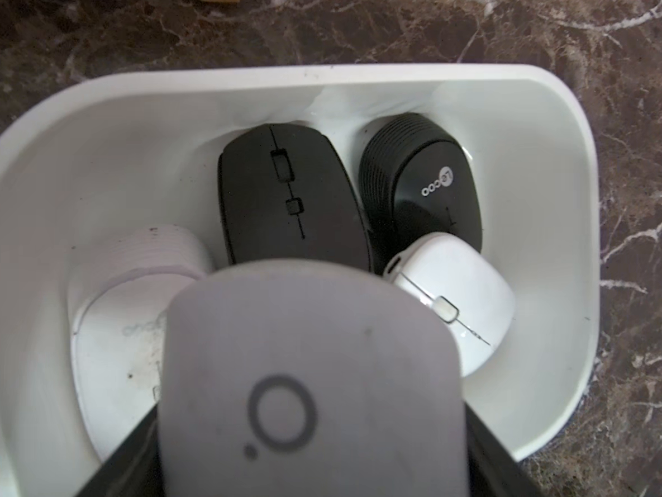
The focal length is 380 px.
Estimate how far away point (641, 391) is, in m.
0.32
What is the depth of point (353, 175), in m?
0.20
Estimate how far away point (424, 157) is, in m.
0.18
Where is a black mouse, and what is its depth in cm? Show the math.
Location: (287, 200)
Edges: (220, 200), (354, 196)
Apparent span = √((354 − 220)² + (200 − 196)²) = 134 px
Physical span ≈ 5.5 cm
Depth = focal length × physical span ÷ apparent span = 380 × 5.5 ÷ 134 = 15.6 cm
